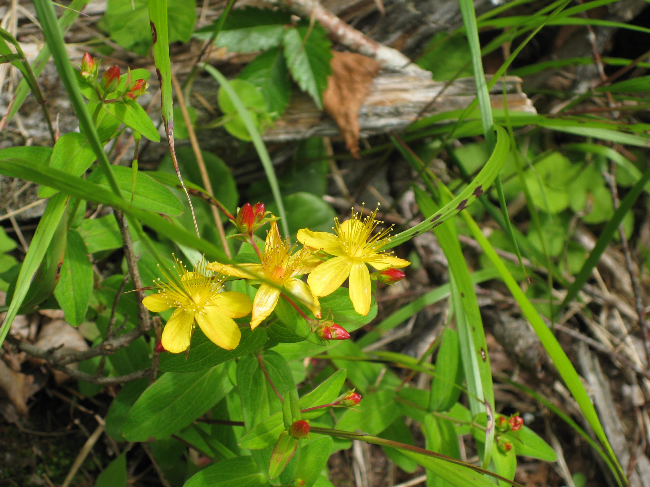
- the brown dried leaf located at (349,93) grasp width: 2 cm
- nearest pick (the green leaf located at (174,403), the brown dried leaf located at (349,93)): the green leaf
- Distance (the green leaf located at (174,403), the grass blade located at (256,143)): 9 cm
